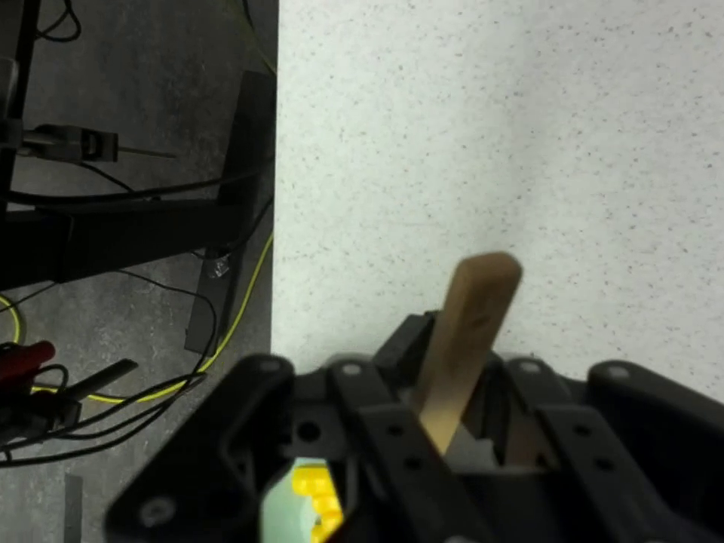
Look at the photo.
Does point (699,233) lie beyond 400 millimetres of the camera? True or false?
False
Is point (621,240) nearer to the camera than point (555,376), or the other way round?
Point (555,376)
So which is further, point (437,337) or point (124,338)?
Point (124,338)
